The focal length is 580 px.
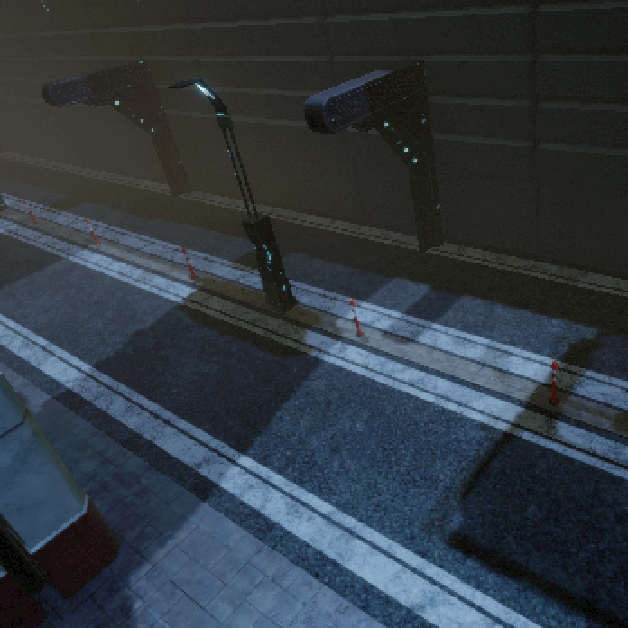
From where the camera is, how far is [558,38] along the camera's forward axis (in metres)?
11.1

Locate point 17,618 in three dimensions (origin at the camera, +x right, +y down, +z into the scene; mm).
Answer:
(-3955, 4171, 8713)

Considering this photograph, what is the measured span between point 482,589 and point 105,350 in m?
10.9

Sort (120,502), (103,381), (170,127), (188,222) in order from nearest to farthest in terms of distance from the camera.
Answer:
(120,502), (103,381), (188,222), (170,127)

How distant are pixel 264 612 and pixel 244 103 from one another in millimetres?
15593

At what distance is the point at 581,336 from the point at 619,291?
2011mm

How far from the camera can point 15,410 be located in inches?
317

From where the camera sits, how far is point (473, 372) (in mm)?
11268

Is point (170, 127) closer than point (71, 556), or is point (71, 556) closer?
point (71, 556)

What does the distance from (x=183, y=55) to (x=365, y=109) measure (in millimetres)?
10444

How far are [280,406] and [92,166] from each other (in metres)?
22.8

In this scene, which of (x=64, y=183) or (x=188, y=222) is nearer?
(x=188, y=222)

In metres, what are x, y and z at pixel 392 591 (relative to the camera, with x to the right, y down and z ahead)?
(1.13, 3.87, 7.96)

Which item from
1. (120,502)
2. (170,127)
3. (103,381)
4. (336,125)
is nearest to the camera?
(120,502)

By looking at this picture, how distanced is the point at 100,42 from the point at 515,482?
2231cm

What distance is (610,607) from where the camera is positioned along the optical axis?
6.90m

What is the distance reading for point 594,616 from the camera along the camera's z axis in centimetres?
687

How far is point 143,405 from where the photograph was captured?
512 inches

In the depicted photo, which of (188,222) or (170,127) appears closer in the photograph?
(188,222)

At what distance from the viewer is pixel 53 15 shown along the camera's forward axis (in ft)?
82.6

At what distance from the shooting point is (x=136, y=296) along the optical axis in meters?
17.4

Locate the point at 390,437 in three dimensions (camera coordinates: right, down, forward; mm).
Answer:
(1439, 2251, 10394)

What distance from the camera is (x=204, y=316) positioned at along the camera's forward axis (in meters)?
15.6
